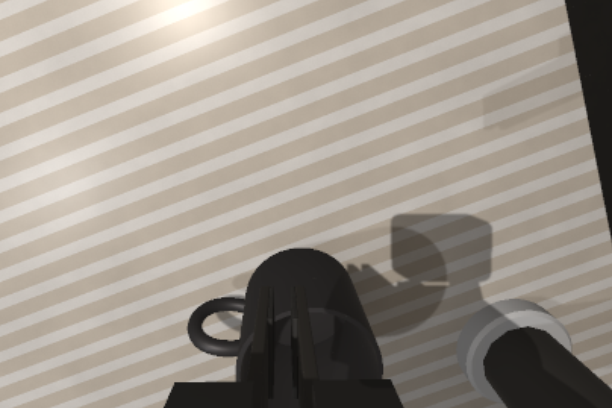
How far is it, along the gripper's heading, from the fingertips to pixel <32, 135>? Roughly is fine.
Depth-wise, along the approach, pixel <32, 135> lies in front of the fingers by 16 cm.
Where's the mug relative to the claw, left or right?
From the hand's current position, the mug is to the right.
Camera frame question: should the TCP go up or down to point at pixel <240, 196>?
As shown by the wrist cam, the gripper reaches pixel <240, 196> in aim by moving up.
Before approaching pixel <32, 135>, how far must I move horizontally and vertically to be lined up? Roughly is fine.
To center pixel <32, 135> on the tool axis, the gripper moves 18 cm to the left and 6 cm up.
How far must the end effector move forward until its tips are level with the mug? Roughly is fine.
Along the gripper's pointing direction, the mug lies ahead of the fingertips by 19 cm.
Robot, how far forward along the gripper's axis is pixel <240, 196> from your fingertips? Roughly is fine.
Ignoring sideways offset, pixel <240, 196> is ahead of the fingertips along the gripper's pointing direction by 17 cm.
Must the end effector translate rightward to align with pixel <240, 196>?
No
